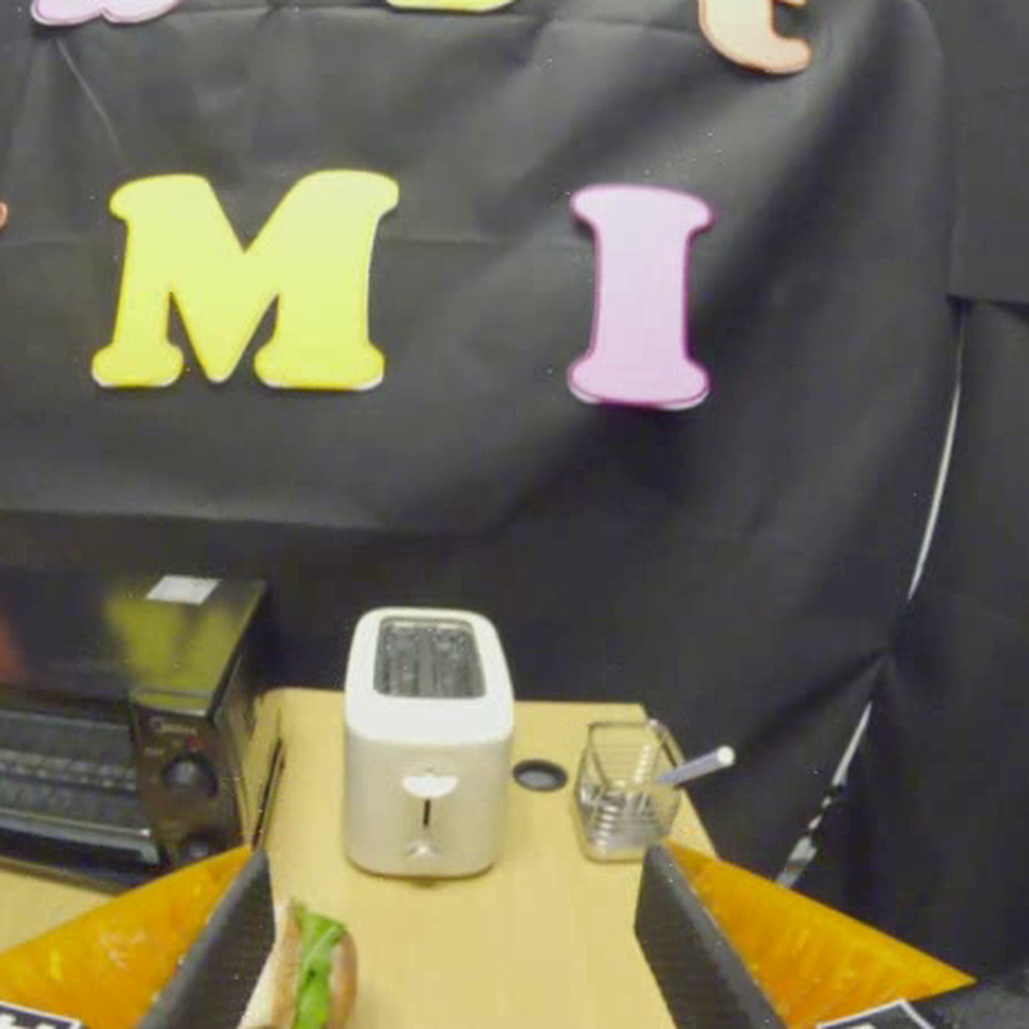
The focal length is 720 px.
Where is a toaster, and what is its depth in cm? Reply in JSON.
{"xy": [428, 711], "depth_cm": 49.4}
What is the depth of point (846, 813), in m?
0.924
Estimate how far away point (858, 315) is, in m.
0.736
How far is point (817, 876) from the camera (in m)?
0.959
